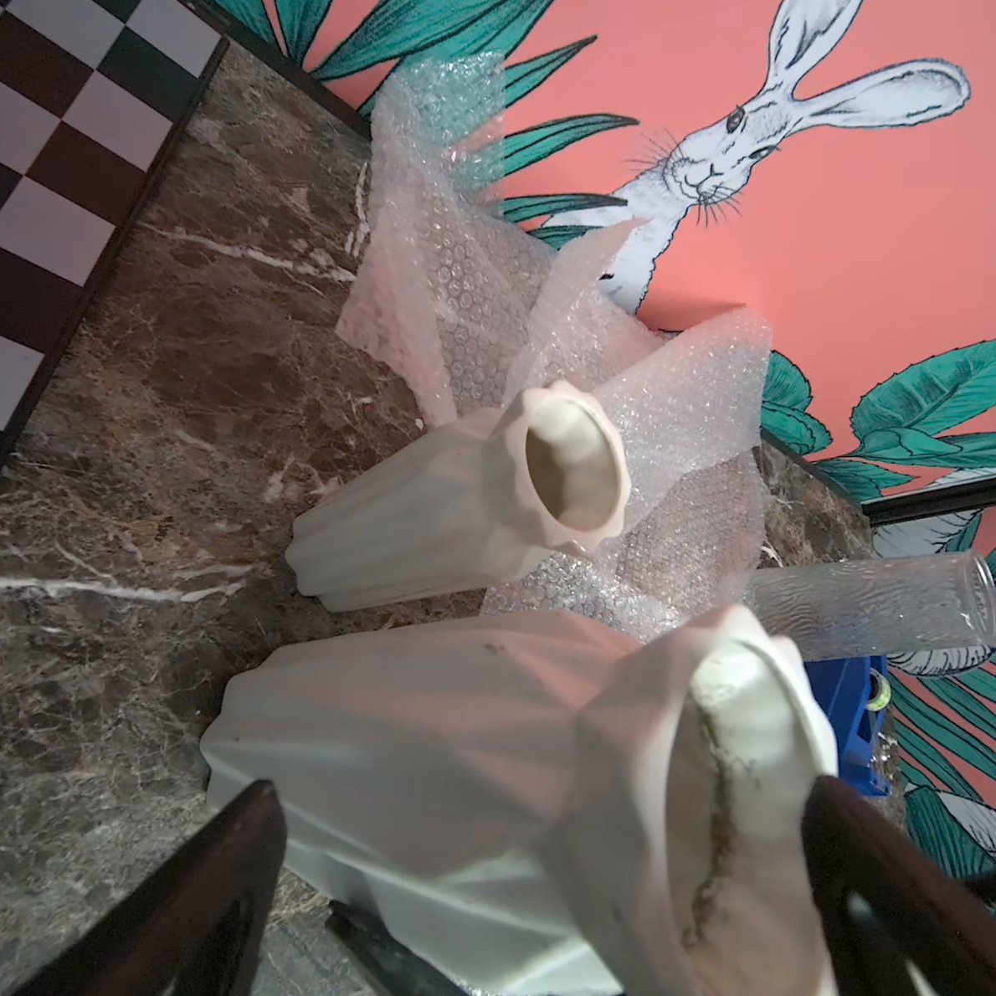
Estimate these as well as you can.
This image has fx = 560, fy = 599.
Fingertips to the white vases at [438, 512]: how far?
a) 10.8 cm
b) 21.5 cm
a)
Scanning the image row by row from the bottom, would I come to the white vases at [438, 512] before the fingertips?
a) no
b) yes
a)
